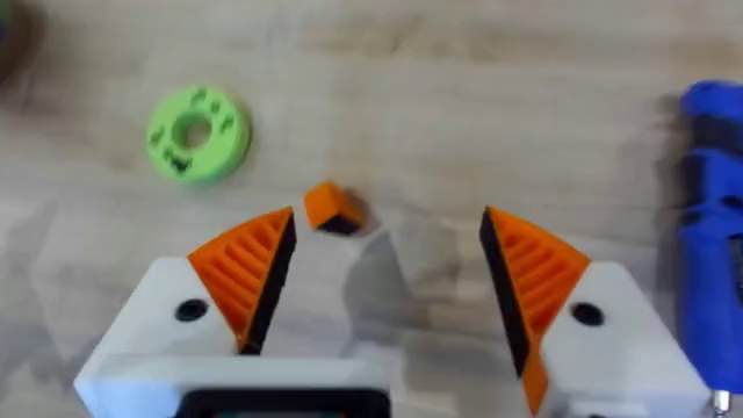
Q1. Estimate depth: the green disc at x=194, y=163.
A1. Measured from the camera, the green disc at x=194, y=163 is 14.1 inches away.

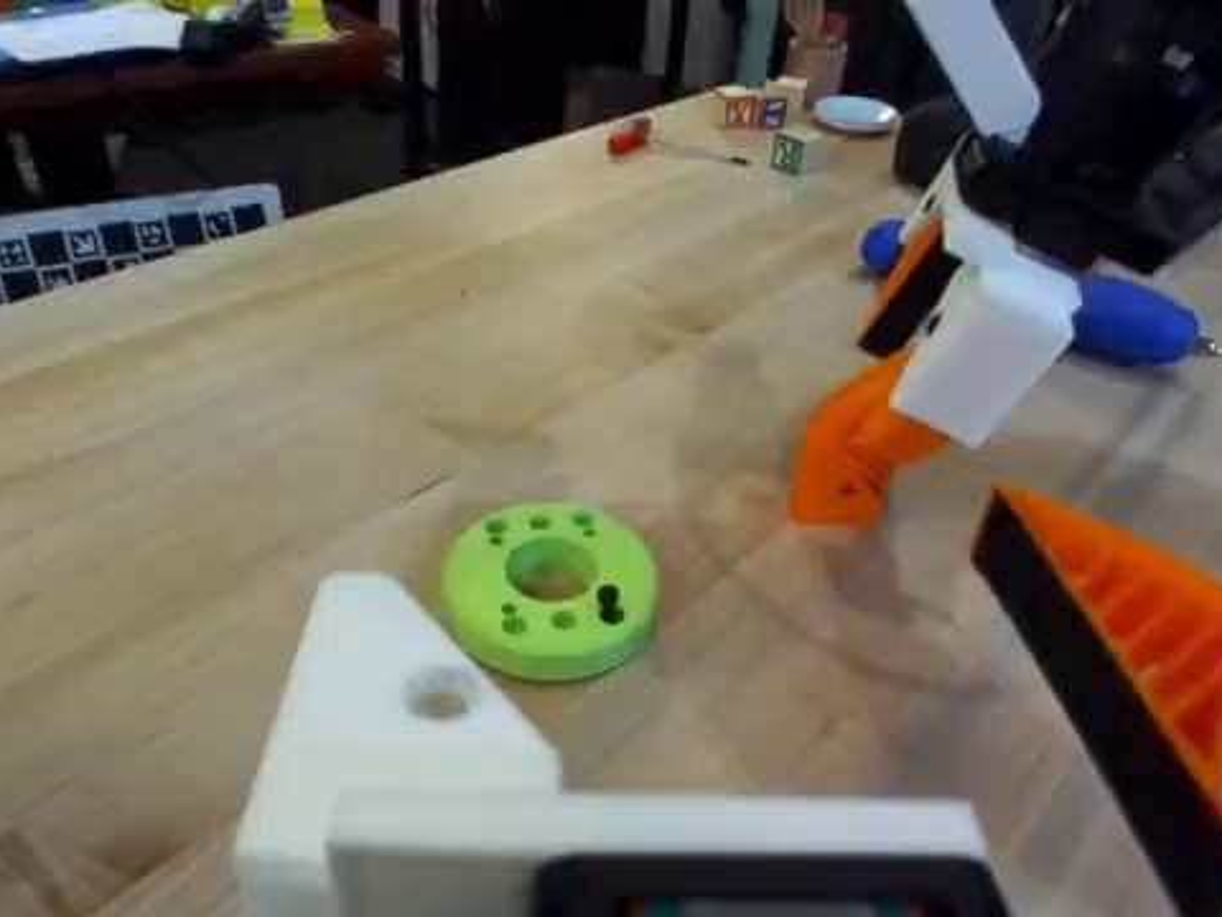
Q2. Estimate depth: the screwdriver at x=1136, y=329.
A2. Measured from the camera, the screwdriver at x=1136, y=329 is 21.5 inches away.

